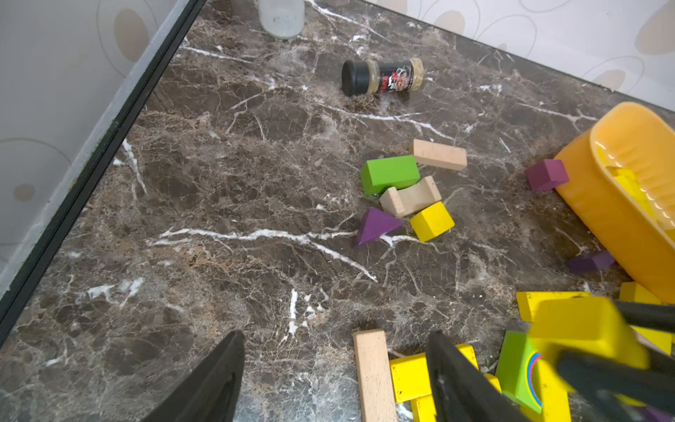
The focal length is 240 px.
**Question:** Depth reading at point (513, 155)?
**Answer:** 34.9 centimeters

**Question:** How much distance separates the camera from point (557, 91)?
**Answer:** 41.2 centimeters

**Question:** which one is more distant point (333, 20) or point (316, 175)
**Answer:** point (333, 20)

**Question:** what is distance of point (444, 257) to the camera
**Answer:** 28.2 centimeters

